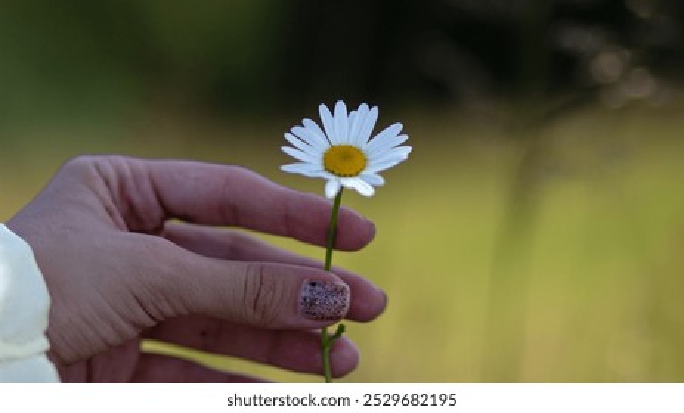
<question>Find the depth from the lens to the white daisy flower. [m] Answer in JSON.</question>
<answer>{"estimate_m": 0.439}</answer>
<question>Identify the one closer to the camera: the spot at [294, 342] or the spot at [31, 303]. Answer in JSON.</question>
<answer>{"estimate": "spot at [31, 303]"}</answer>
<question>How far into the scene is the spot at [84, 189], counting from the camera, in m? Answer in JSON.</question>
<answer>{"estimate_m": 0.528}</answer>
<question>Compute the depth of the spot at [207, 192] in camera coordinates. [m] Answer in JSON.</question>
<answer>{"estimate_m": 0.551}</answer>
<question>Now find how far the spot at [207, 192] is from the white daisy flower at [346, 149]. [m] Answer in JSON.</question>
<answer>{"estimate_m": 0.124}</answer>
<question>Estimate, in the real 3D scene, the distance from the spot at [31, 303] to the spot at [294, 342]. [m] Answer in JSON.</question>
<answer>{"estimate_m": 0.126}</answer>
